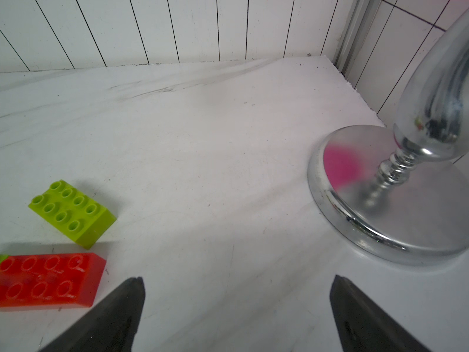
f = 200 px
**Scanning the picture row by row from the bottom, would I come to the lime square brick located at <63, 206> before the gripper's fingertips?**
no

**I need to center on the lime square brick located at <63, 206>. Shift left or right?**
left

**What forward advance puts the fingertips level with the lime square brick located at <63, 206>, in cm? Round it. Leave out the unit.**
8

